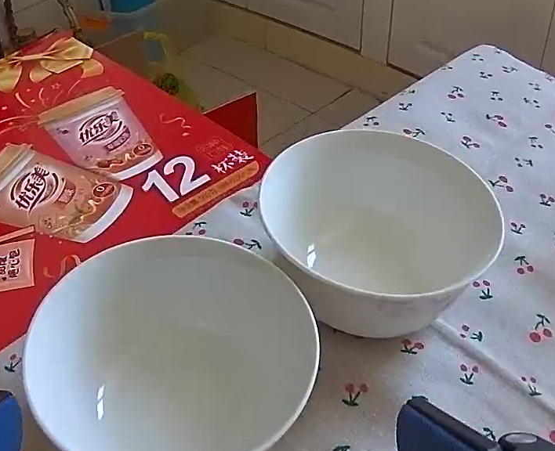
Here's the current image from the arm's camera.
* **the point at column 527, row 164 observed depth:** 37 cm
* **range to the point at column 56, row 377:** 20 cm
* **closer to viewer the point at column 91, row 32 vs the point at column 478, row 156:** the point at column 478, row 156
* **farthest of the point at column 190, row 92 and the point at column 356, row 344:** the point at column 190, row 92
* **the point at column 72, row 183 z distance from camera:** 39 cm
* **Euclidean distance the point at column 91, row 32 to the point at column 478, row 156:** 127 cm
